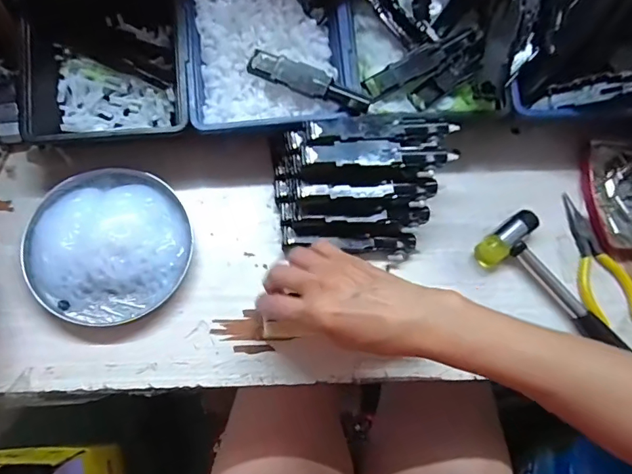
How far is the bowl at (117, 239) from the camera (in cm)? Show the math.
Edge pixels: (20, 248), (193, 247)
Real size ≈ 15.2 cm
Size in the image = √((193 − 20)² + (248 − 247)²) = 173 px
Focal length ≈ 450 px
Depth = focal length × real size / size in the image = 450 × 15.2 / 173 = 39.5 cm
